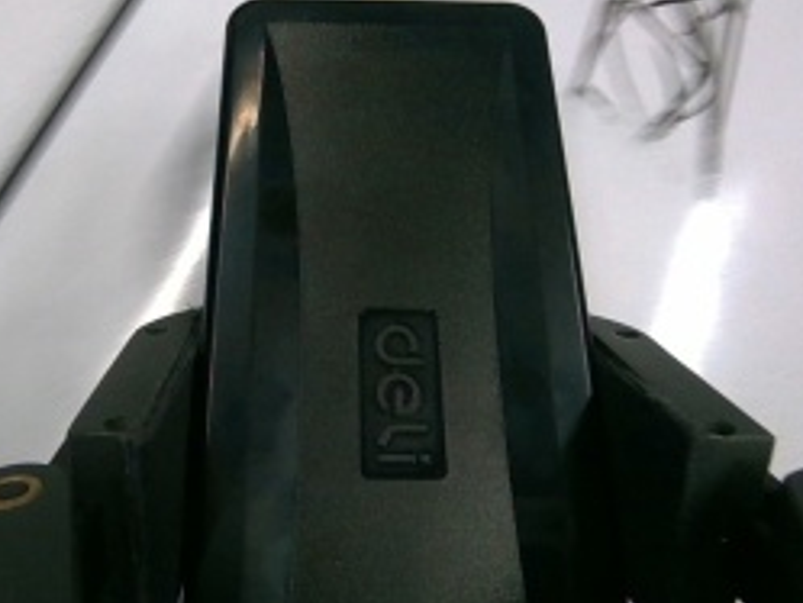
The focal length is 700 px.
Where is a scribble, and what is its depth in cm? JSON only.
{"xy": [665, 24], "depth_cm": 14.6}
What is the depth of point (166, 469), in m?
0.07
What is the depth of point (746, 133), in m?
0.14
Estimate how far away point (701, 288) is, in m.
0.12
